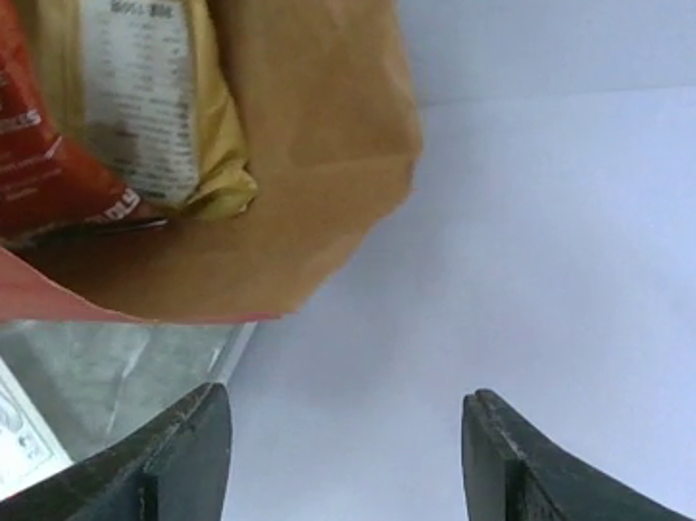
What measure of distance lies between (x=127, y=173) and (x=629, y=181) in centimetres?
29.7

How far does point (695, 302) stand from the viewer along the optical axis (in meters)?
0.398

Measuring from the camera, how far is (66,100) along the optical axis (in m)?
0.357

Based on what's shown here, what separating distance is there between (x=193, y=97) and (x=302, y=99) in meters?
0.048

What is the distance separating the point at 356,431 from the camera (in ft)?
1.632

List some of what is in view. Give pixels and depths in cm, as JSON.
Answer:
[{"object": "tan bag", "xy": [133, 43], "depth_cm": 34.1}]

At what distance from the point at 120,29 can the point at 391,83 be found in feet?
0.405

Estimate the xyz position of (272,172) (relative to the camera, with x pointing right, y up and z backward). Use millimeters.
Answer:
(-35, 41, -358)

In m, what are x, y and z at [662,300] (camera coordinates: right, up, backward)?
(0.174, -0.022, -0.410)

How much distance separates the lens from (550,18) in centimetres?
49.3

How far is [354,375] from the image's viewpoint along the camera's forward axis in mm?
525

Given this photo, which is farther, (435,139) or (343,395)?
(435,139)

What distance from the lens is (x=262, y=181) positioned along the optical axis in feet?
1.186

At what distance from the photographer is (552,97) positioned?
1.803ft

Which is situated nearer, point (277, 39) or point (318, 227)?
point (318, 227)

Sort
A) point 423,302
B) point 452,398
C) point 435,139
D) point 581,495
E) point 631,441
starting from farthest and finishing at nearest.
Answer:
point 435,139
point 423,302
point 452,398
point 631,441
point 581,495

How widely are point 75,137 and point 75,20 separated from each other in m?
0.052

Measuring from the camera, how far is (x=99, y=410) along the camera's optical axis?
19.11 inches
